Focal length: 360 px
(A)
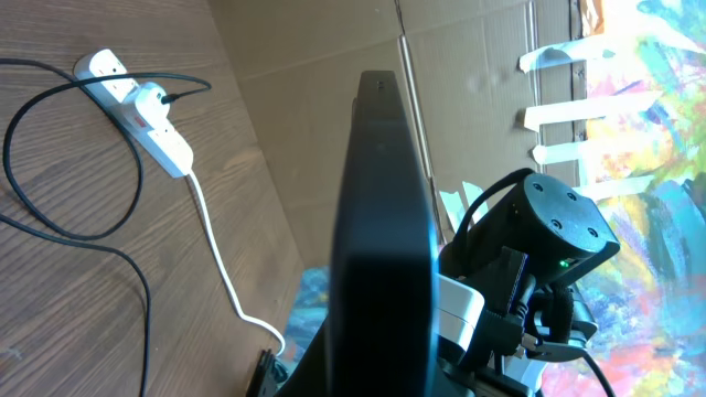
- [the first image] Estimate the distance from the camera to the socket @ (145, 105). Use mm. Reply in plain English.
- Somewhere near 478mm.
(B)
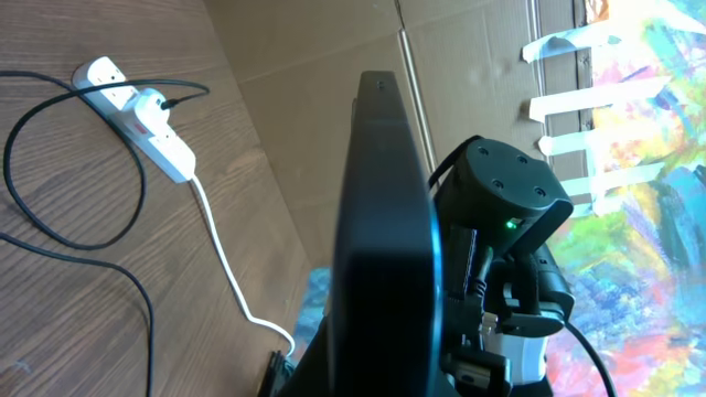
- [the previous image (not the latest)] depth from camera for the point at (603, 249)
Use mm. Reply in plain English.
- It's roughly 212mm from the lens.
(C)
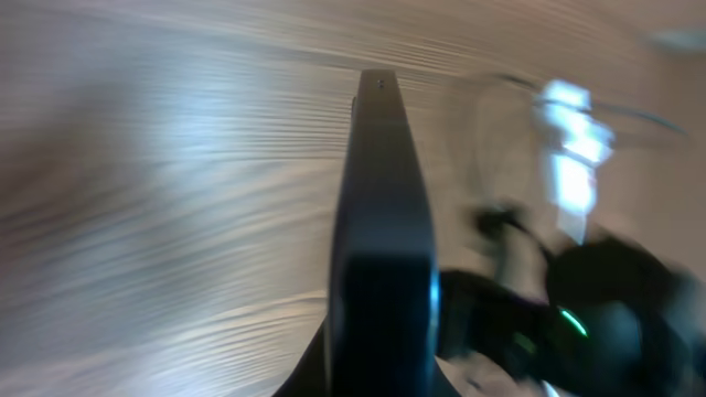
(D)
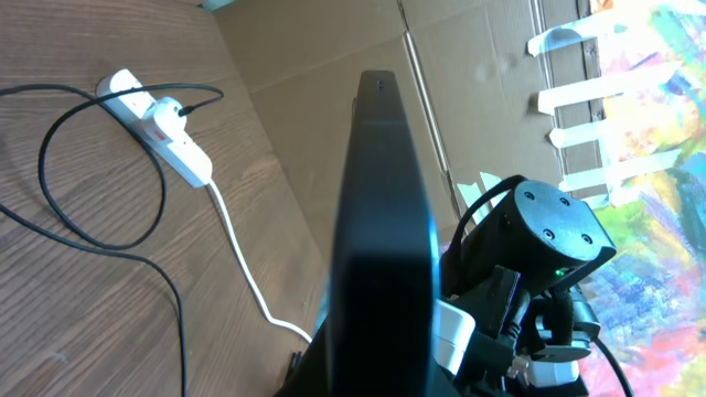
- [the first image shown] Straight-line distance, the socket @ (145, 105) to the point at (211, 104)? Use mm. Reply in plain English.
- Estimated: 310mm.
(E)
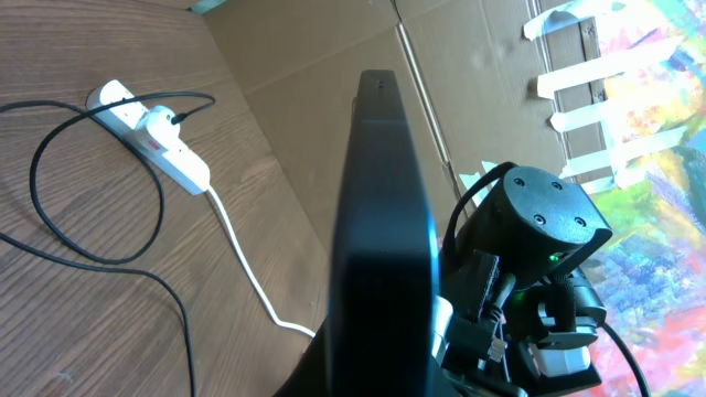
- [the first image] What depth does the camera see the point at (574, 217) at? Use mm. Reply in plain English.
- Looks like 212mm.
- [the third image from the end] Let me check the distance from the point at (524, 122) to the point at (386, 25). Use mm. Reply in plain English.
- Straight line: 266mm.
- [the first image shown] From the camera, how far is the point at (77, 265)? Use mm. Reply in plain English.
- I'd say 390mm.
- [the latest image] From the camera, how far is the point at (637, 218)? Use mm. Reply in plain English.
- It's 1034mm away.
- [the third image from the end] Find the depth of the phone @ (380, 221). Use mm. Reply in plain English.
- Depth: 55mm.
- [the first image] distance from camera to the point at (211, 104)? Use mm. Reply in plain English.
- 775mm.
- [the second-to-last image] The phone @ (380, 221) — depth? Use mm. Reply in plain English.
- That's 56mm.
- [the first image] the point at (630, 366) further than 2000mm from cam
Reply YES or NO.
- NO
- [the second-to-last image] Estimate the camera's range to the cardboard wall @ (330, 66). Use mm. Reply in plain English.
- I'd estimate 928mm.
